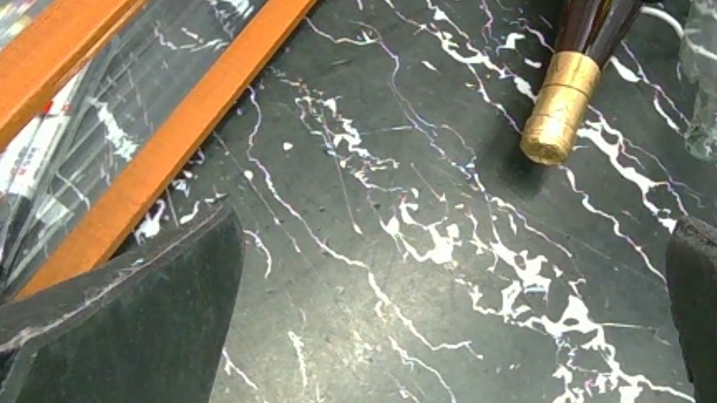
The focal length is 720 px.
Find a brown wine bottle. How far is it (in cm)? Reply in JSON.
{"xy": [598, 14], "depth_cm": 42.9}
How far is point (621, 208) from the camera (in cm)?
43.5
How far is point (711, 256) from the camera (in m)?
0.123
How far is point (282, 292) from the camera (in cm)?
36.5
